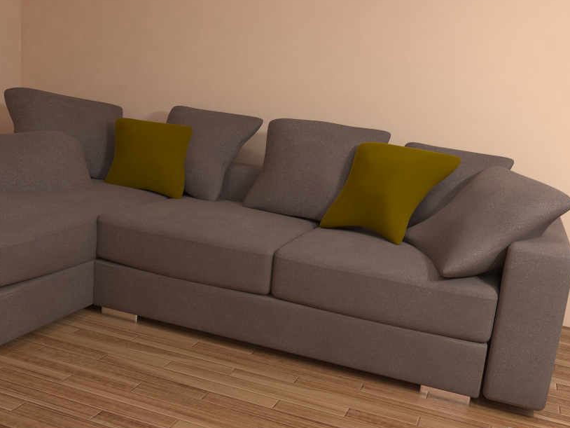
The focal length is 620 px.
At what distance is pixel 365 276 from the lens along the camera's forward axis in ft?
9.08

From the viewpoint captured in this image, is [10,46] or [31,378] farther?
[10,46]

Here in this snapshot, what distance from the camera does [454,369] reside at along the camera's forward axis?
270cm

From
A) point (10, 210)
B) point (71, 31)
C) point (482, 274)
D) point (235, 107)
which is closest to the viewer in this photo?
point (482, 274)

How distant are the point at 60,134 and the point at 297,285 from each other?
186 cm

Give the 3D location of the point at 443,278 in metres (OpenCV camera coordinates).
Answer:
(0.69, 0.28, 2.70)

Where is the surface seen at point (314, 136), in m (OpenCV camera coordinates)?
(0.17, -0.46, 3.67)

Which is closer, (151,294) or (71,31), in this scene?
(151,294)

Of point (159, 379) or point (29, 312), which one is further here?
point (29, 312)

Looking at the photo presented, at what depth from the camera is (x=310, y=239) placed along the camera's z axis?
3130 mm

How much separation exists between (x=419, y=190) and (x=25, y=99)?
261 centimetres

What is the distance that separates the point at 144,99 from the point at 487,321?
123 inches

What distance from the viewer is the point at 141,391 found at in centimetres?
259

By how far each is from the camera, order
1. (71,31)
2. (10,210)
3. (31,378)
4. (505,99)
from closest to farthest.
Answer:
(31,378) < (10,210) < (505,99) < (71,31)

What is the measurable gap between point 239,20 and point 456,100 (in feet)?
5.23

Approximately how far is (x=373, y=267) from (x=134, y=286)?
1274 mm

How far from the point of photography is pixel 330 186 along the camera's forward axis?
11.5ft

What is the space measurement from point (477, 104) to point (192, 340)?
225 cm

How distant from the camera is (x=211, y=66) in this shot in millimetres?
4468

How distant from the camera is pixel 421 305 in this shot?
106 inches

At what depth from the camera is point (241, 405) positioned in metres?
2.55

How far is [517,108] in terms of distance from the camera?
379 cm

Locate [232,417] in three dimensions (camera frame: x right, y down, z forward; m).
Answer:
(-0.21, 0.81, 2.45)
